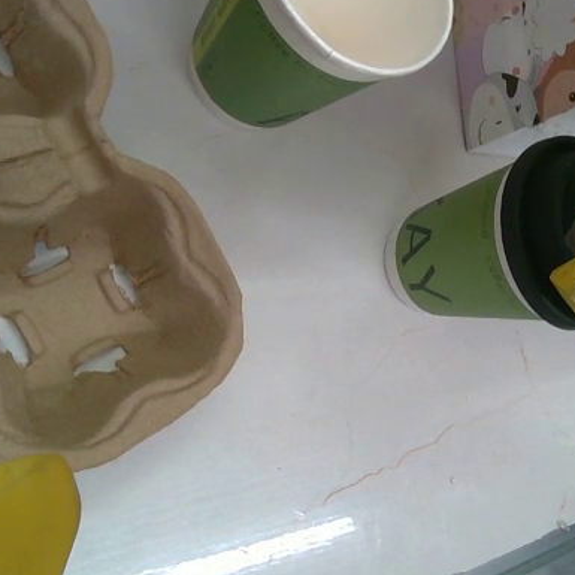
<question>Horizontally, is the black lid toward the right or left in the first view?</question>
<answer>right</answer>
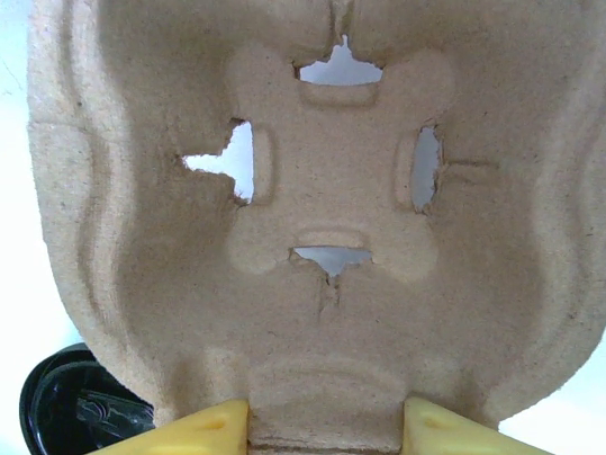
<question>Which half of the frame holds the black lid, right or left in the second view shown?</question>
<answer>left</answer>
